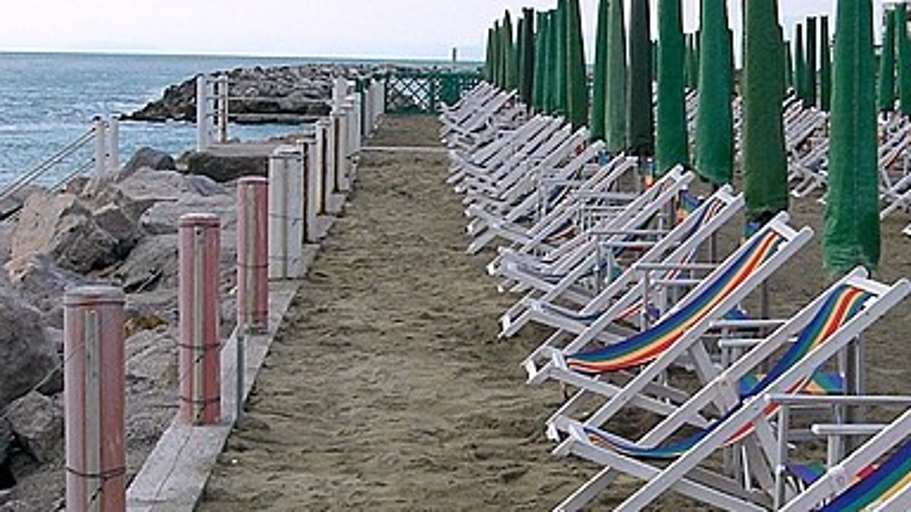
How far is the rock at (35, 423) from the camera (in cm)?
766.0
